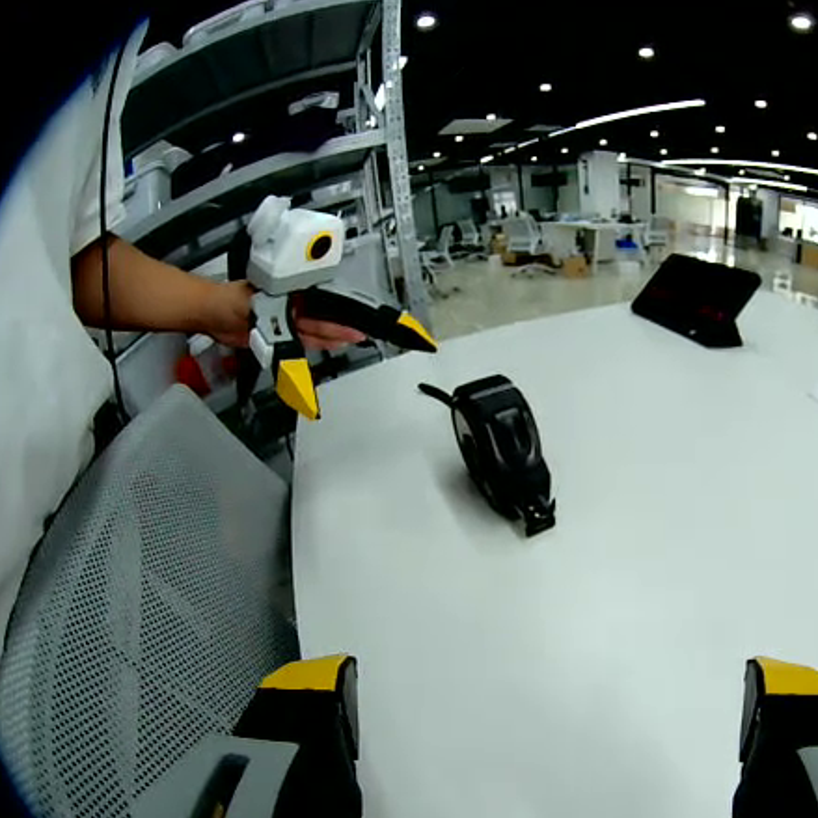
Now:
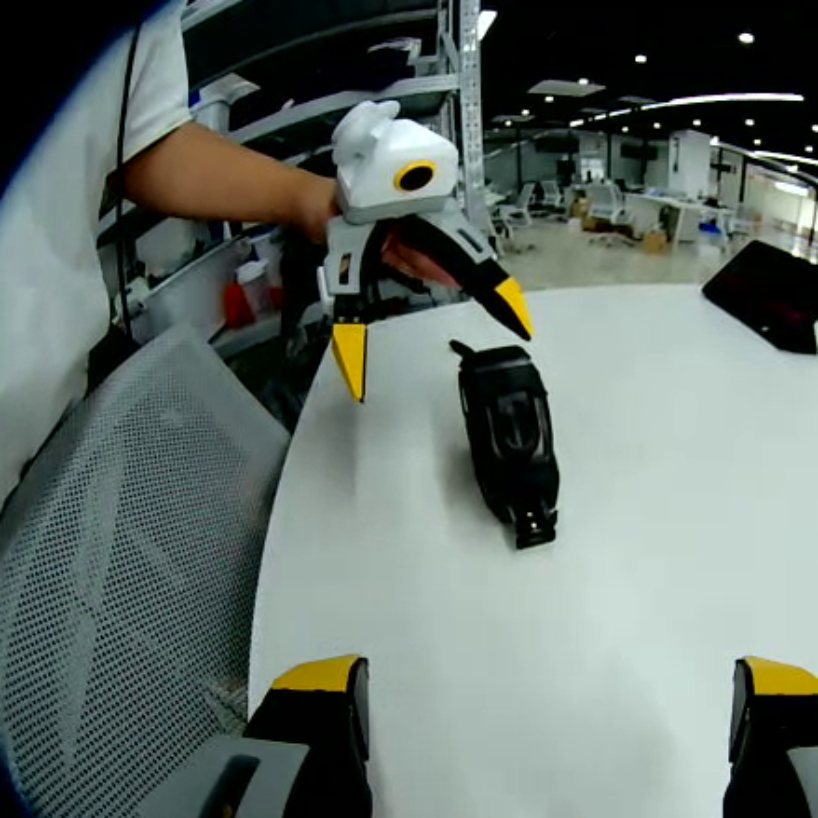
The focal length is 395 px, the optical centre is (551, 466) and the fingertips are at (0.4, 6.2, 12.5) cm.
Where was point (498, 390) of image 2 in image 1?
[494, 409]
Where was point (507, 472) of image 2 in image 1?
[509, 474]
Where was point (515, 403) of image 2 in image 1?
[511, 416]
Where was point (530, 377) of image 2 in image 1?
[516, 396]
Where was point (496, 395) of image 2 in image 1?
[493, 413]
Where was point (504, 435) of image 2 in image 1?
[504, 443]
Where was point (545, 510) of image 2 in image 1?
[544, 502]
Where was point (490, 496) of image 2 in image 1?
[495, 499]
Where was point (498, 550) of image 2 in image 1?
[509, 540]
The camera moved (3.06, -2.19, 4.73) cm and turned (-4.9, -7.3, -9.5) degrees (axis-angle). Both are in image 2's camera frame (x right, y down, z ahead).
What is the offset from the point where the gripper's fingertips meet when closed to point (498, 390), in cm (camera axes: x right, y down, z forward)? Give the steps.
In image 1: (494, 409)
Lens distortion: small
With the camera's turn undone = (494, 409) rotated by (4.9, 7.3, 9.5) degrees = (557, 370)
Disparity in x = 557 - 498 = 59 px
Pixels from centre = 557 - 551 = 6 px
Depth = (focal length · move right - pixels from centre · move ahead) / disparity = (395 · 3.06 - 6 · 4.73) / 59 = (1208.7 - 28.38) / 59 = 1180.32 / 59 = 20.0 cm
Right of the camera = (x - centre x) · depth / focal length = (498 - 551) · 20.0 / 395 = -2.7 cm
Down from the camera = (y - centre y) · depth / focal length = (390 - 466) · 20.0 / 395 = -3.8 cm
Offset = (right, down, depth) - fingertips = (-2.7, -3.8, 20.0) - (0.4, 6.2, 12.5) = (-3.1, -10.0, 7.5) cm
Between the fingers? no
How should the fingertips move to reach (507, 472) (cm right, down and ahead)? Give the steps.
In image 1: (509, 474)
Lens distortion: small
With the camera's turn undone = (509, 474) rotated by (4.9, 7.3, 9.5) degrees = (561, 437)
Disparity in x = 561 - 507 = 54 px
Pixels from centre = 561 - 551 = 10 px
Depth = (focal length · move right - pixels from centre · move ahead) / disparity = (395 · 3.06 - 10 · 4.73) / 54 = (1208.7 - 47.3) / 54 = 1161.4 / 54 = 21.5 cm
Right of the camera = (x - centre x) · depth / focal length = (507 - 551) · 21.5 / 395 = -2.4 cm
Down from the camera = (y - centre y) · depth / focal length = (472 - 466) · 21.5 / 395 = 0.3 cm
Offset = (right, down, depth) - fingertips = (-2.4, 0.3, 21.5) - (0.4, 6.2, 12.5) = (-2.8, -5.9, 9.0) cm
Between the fingers? no
